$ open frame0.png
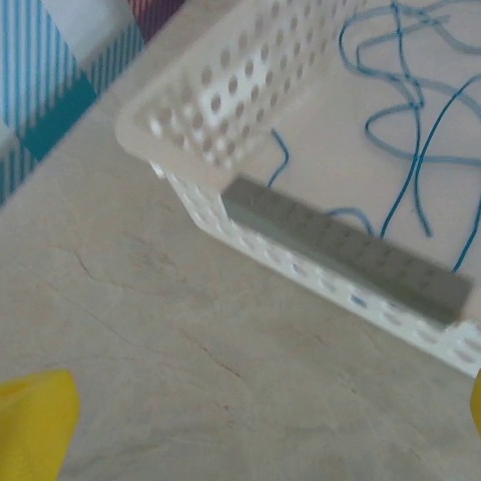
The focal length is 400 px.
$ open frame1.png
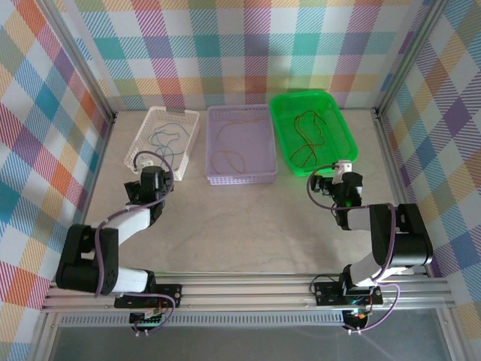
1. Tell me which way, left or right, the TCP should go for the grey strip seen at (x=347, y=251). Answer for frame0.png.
right
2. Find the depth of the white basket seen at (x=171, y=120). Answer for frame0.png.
approximately 7.0 inches
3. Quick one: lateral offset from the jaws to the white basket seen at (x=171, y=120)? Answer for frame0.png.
left 1.8 inches
